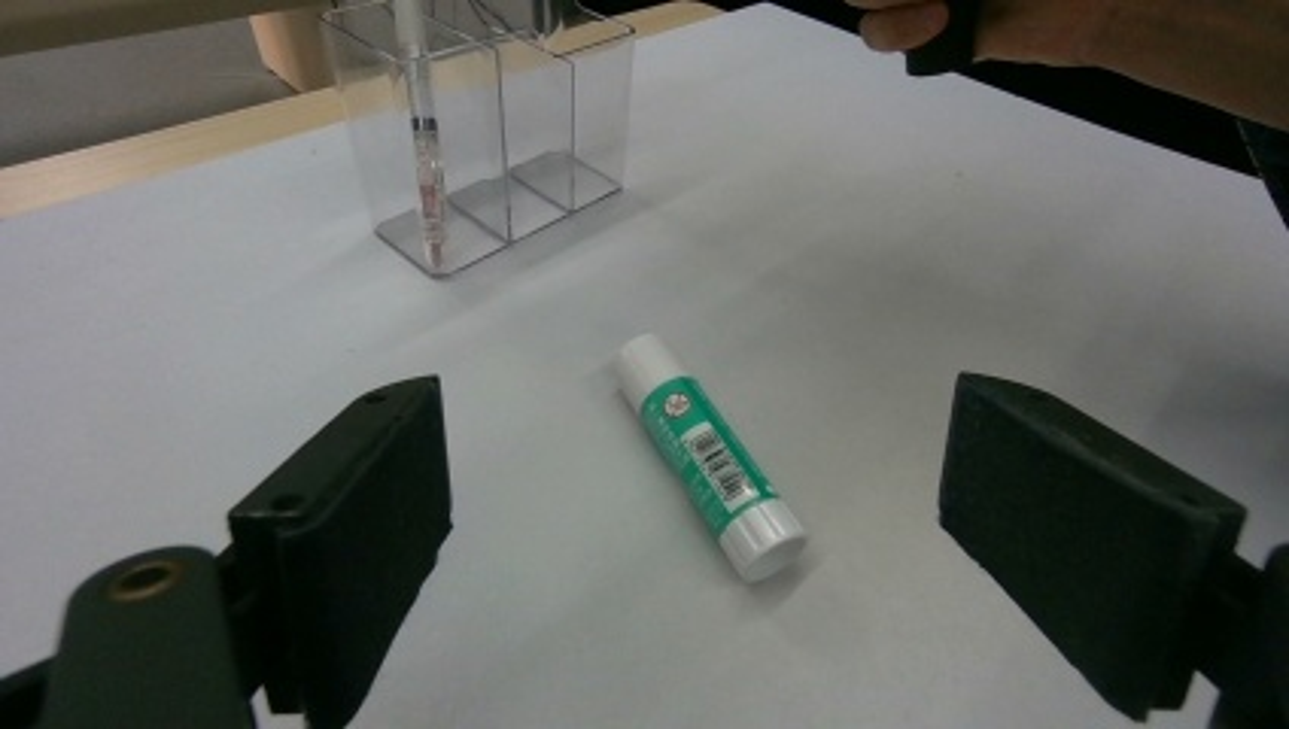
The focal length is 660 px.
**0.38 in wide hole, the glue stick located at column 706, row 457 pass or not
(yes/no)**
No.

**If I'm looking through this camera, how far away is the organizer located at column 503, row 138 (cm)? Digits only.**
27.6

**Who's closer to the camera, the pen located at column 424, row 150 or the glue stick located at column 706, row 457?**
glue stick

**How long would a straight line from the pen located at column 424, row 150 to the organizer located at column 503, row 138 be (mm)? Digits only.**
34

